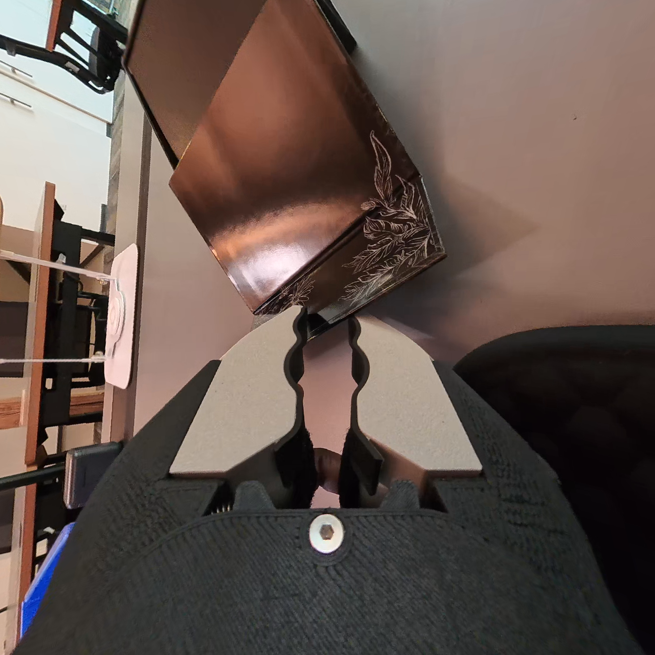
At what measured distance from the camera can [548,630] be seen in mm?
38

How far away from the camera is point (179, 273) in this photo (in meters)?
0.34

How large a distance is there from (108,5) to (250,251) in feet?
21.85

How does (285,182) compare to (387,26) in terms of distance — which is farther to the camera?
(387,26)

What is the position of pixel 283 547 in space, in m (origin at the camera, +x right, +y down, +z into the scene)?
(-0.007, 0.036, 0.047)

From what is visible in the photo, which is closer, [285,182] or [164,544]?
[164,544]

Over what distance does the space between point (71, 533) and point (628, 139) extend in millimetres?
177

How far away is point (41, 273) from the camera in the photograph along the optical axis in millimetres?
1261

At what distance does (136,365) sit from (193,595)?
46.3cm

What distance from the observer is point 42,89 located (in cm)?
352.3

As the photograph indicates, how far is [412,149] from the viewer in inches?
5.72

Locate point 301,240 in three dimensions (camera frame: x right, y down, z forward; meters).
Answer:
(-0.012, -0.042, 0.143)

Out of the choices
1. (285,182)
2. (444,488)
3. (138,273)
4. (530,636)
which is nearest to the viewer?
(530,636)

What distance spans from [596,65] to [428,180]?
6.1 cm

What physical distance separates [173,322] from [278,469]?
320 mm

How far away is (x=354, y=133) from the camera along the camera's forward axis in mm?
117

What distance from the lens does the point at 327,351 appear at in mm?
174

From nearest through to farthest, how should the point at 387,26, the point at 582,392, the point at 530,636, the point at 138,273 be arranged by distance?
the point at 530,636, the point at 582,392, the point at 387,26, the point at 138,273

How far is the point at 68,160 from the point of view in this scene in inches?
145.34

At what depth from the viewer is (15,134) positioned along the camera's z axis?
3353 millimetres

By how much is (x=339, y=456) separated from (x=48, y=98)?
18.155 feet

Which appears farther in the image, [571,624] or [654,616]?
[654,616]

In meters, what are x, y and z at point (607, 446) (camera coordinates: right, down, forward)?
(0.076, 0.032, 0.078)
